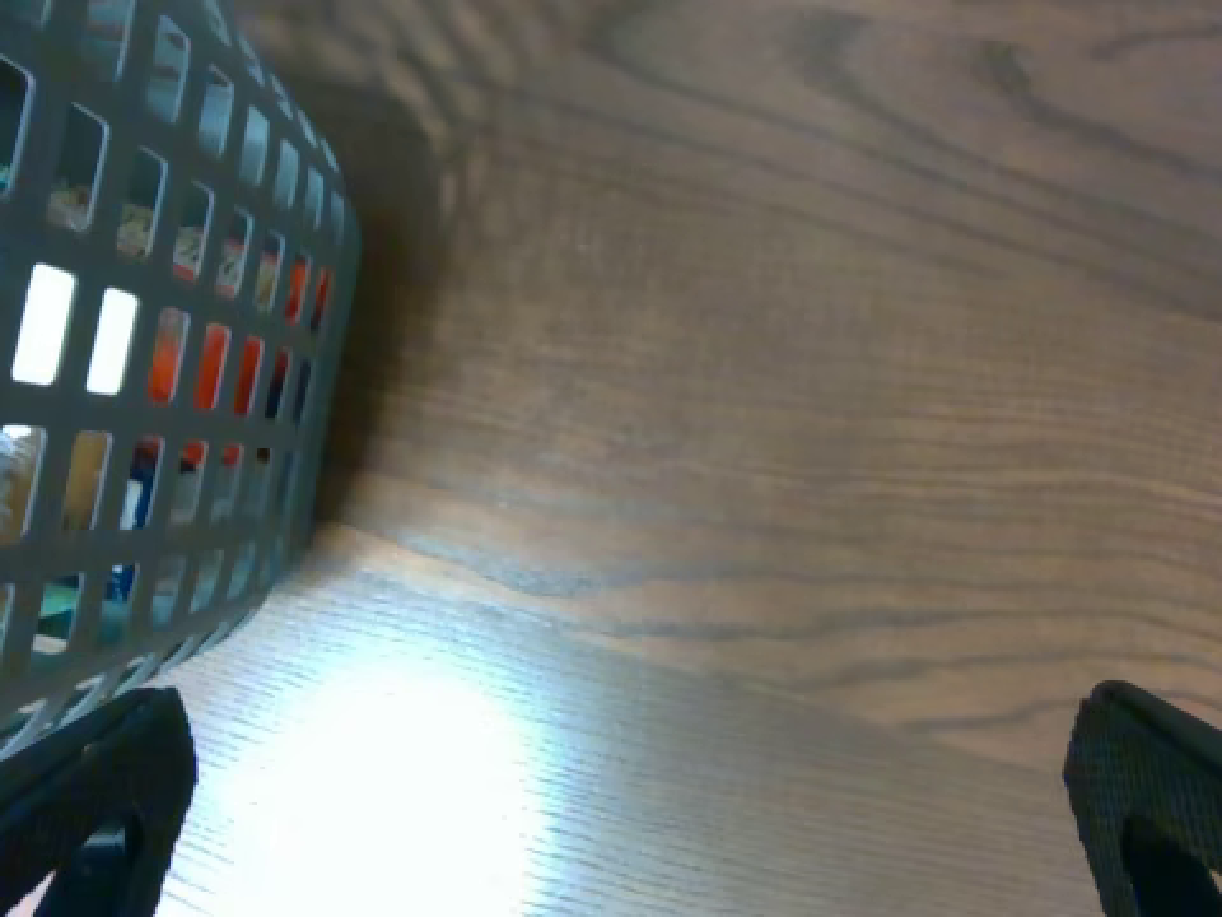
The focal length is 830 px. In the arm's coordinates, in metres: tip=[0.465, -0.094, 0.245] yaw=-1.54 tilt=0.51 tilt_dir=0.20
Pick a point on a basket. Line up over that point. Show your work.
Basket: at (95, 227)
Where the gripper would land: (693, 584)
Error right in the picture ≈ -0.132 m
Error up in the picture ≈ 0.094 m
Picture right, in the arm's axes = (cos(yaw), sin(yaw)) = (cos(-1.54), sin(-1.54)) = (0.031, -1.000)
Picture up, in the arm's axes = (-sin(yaw), cos(yaw)) = (1.000, 0.031)
Move = error right * picture right + error up * picture up = -0.132 * (0.031, -1.000) + 0.094 * (1.000, 0.031) = (0.090, 0.135) m
Target = tip + move = (0.465, -0.094) + (0.090, 0.135) = (0.555, 0.041) m
Distance to move = sqrt(0.090^2 + 0.135^2) = 0.162 m
Lined up before the move (within 0.02 m)? 0.162 >= 0.02, so no
